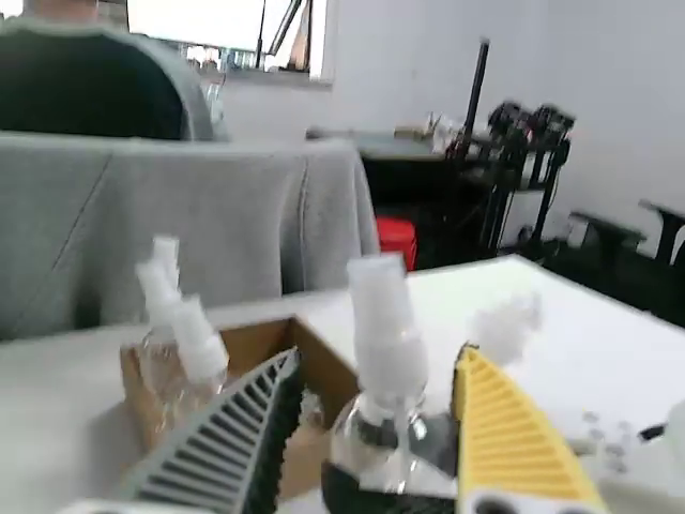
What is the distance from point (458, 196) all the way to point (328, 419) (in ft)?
6.13

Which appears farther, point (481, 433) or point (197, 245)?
point (197, 245)

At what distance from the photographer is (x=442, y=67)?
8.027ft

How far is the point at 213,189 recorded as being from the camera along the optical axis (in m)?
0.47

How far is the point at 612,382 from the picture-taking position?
0.48 m

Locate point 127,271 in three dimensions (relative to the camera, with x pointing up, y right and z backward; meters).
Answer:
(-0.013, -0.210, -0.471)

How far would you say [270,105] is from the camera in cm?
218.7

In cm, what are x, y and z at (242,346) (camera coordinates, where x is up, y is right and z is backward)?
(-8.0, -9.2, -43.7)

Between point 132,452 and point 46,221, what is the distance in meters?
0.21

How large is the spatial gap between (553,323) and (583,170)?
215.5 cm

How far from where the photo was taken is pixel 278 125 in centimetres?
223.1

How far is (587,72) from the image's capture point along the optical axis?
2.39 metres

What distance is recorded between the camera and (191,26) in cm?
195.4

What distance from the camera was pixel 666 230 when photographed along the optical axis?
171.5 cm

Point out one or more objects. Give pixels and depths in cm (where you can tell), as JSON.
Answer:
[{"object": "bright window", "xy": [213, 27]}, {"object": "pale wall", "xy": [621, 96], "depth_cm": 227.9}, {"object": "red container", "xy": [397, 237], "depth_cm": 179.5}, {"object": "dark desk", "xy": [416, 177], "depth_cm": 209.7}, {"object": "black pole", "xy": [475, 96]}]

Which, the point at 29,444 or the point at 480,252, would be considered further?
the point at 480,252

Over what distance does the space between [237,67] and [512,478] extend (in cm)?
222.3

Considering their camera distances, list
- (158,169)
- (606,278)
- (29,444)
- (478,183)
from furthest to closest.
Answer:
1. (478,183)
2. (606,278)
3. (158,169)
4. (29,444)
